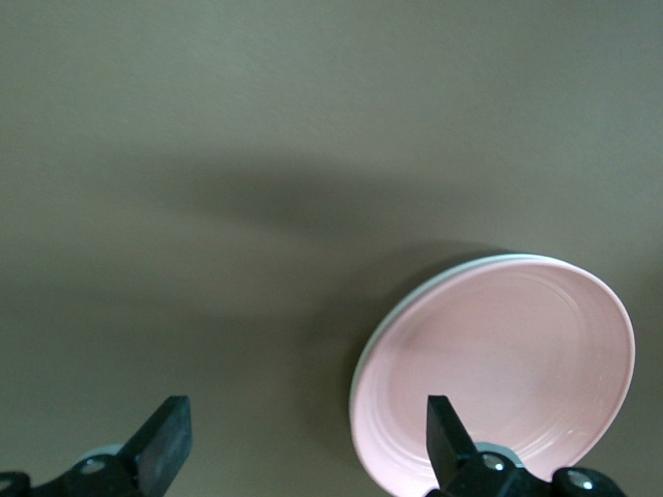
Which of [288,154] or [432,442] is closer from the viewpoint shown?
[432,442]

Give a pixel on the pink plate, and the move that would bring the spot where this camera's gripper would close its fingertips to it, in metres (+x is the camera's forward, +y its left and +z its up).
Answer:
(509, 363), offset (0.116, -0.133, -0.016)

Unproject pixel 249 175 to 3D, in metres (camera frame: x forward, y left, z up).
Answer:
(0.230, 0.049, 0.044)

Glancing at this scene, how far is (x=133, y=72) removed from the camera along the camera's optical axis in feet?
0.675

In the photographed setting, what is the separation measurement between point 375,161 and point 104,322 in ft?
0.633

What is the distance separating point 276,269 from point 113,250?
0.312ft

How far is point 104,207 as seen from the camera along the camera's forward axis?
22.4 cm

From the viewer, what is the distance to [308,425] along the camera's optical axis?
0.291 metres

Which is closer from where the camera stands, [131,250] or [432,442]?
[432,442]

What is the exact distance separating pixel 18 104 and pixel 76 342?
5.45 inches

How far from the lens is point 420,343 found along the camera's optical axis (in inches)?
10.38

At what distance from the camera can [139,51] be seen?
0.667ft

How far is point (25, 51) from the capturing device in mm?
197

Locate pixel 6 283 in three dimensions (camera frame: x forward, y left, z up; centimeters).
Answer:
(23.0, 19.0, -1.7)

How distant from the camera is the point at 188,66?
0.209m

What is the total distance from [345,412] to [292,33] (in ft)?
0.813

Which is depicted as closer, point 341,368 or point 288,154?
point 288,154

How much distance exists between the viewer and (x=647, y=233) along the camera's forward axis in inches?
10.95
